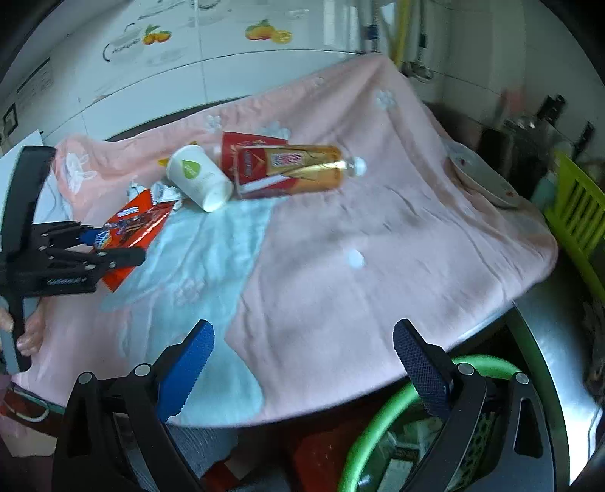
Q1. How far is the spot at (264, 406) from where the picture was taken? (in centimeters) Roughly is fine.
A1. It's 13cm away.

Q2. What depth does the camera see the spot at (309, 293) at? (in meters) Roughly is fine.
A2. It's about 0.20m away.

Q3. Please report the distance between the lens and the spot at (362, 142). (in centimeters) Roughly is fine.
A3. 37cm, roughly.

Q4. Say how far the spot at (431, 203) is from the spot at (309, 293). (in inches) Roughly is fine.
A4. Best guess: 9in.

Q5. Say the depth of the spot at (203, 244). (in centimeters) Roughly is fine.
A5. I'd estimate 26cm.

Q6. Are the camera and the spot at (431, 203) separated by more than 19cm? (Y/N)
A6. Y

